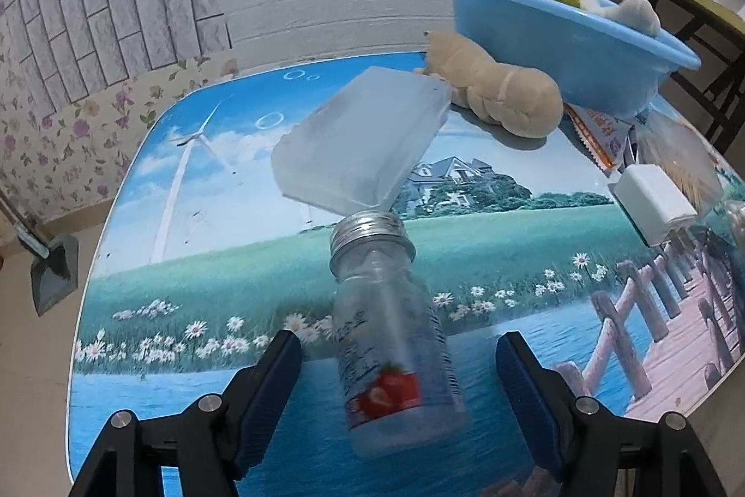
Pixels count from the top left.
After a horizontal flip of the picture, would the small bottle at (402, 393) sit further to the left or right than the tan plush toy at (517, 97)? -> right
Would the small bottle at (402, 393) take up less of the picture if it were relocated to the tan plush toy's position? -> yes
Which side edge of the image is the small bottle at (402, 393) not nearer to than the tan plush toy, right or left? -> right
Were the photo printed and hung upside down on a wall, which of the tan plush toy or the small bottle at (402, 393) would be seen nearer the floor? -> the tan plush toy
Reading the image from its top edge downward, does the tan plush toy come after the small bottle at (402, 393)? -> no
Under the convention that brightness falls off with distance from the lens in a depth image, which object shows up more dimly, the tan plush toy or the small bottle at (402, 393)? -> the tan plush toy
